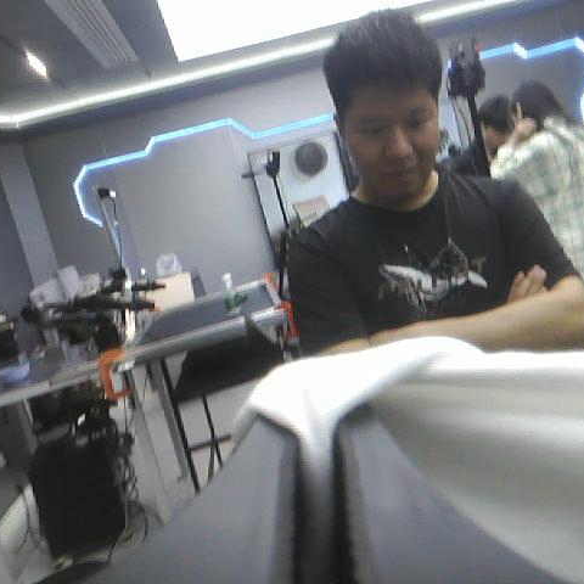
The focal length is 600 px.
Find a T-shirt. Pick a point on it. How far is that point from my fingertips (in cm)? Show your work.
Where the fingertips would meet: pixel (323, 420), depth ≈ 12.0 cm
T-shirt: pixel (372, 270), depth ≈ 92.9 cm
Ahead = object depth − fingertip depth = 92.9 − 12.0 = 80.9 cm
Right of the fingertips ≈ 8.8 cm
Down from the fingertips ≈ -1.8 cm
Total distance = √(ahead² + right² + down²) = √(80.9² + 8.8² + (-1.8)²) = 81.4 cm
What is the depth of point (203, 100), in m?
5.202
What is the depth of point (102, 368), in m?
2.245
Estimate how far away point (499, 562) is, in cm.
6.1
